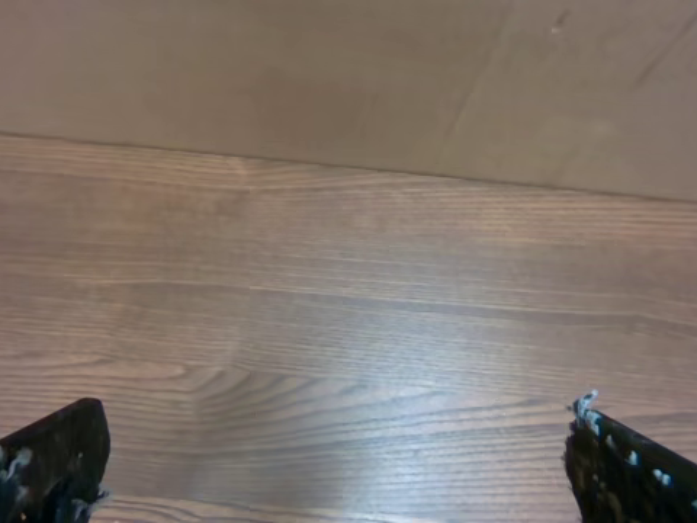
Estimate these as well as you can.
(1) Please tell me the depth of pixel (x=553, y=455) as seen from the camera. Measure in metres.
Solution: 0.472 metres
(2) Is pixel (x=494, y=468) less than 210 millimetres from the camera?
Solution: nope
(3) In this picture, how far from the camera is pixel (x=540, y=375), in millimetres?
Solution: 501 millimetres
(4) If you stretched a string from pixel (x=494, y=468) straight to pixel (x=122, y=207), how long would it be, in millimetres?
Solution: 493 millimetres
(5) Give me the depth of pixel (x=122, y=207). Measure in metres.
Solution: 0.543 metres
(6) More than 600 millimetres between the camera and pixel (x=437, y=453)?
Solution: nope
